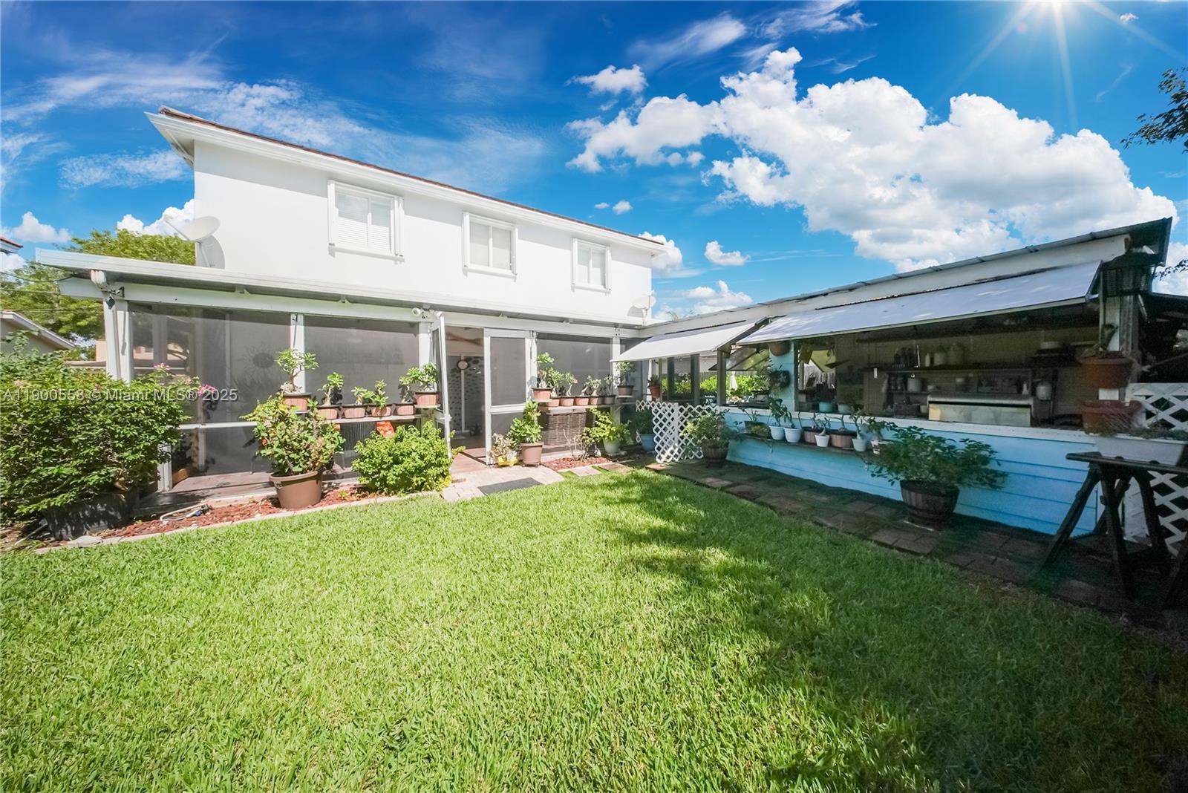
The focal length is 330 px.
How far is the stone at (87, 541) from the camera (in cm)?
268.1
